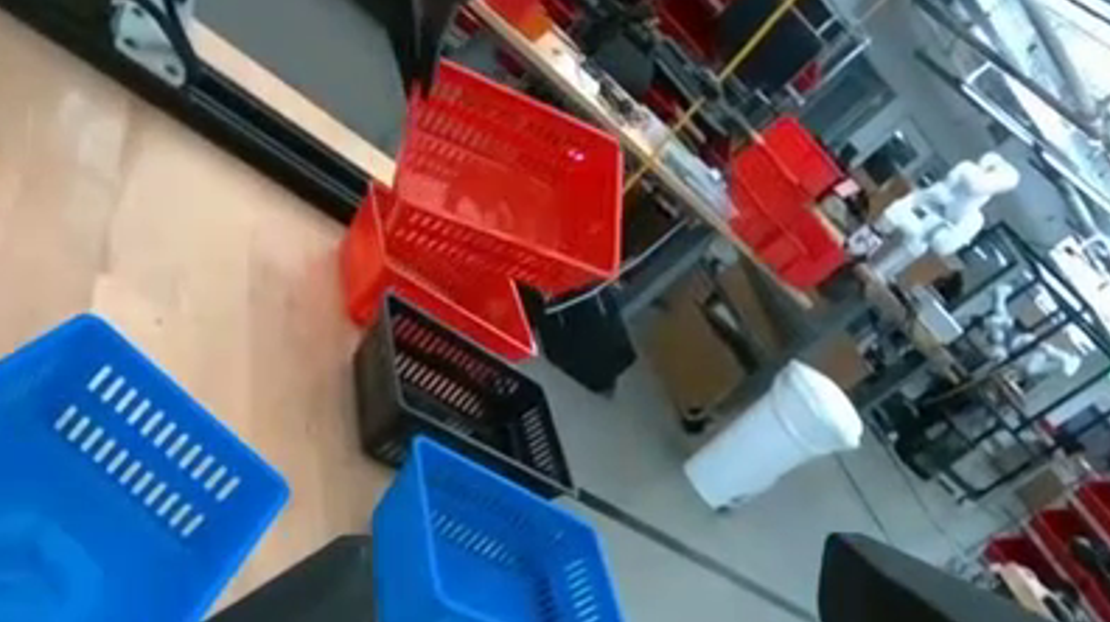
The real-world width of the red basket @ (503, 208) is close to 6.9 in.
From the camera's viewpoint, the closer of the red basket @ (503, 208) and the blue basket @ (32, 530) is the blue basket.
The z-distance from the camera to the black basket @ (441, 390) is 25.3 in.
